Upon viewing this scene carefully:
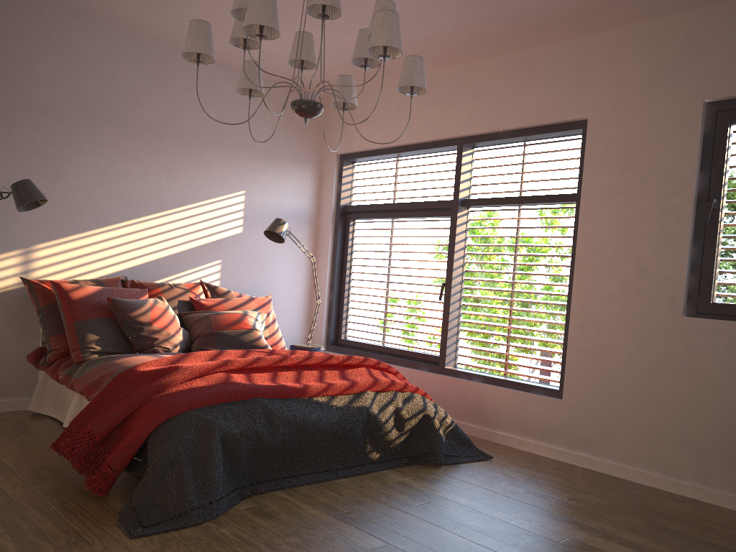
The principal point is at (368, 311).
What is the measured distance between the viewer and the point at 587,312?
4.28 metres

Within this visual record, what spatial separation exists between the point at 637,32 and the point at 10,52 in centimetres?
422

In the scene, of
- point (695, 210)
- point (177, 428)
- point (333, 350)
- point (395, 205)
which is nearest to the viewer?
point (177, 428)

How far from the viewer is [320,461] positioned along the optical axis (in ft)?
11.8

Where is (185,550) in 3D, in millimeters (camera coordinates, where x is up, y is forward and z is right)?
(-957, 2545, -732)

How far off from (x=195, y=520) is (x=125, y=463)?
49 centimetres

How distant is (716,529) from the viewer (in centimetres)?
326

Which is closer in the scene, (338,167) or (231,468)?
(231,468)

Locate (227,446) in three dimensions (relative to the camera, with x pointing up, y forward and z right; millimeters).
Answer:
(-665, 3120, -689)

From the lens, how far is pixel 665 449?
388 cm

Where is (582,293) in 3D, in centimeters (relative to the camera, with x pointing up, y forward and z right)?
(12, 431, 145)

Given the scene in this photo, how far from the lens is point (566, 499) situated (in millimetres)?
3560

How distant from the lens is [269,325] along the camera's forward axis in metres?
5.17

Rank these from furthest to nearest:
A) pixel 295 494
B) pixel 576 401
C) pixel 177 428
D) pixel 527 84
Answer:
pixel 527 84 → pixel 576 401 → pixel 295 494 → pixel 177 428

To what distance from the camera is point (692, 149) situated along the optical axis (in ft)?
12.5

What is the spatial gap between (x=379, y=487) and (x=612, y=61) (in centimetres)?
312

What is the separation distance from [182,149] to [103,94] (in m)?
0.73

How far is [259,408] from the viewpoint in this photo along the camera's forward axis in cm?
334

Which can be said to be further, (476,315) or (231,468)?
(476,315)

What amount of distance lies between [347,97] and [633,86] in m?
1.89

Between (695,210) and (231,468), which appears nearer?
(231,468)

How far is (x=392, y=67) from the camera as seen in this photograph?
5268 millimetres

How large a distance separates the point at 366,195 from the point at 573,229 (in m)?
2.24
